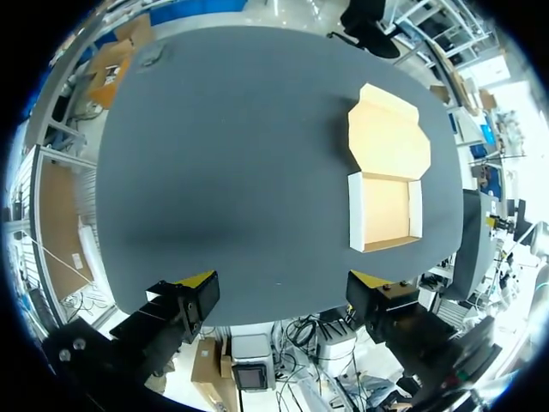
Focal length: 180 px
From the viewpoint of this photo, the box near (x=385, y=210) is 35.4 centimetres away.
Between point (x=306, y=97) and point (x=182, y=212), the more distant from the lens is point (x=306, y=97).
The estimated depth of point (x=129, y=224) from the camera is 24.1 centimetres.
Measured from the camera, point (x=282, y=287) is 30.8 centimetres away.
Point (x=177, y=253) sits 26.5 centimetres from the camera.
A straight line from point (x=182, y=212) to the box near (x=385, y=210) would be 40.4 centimetres long.
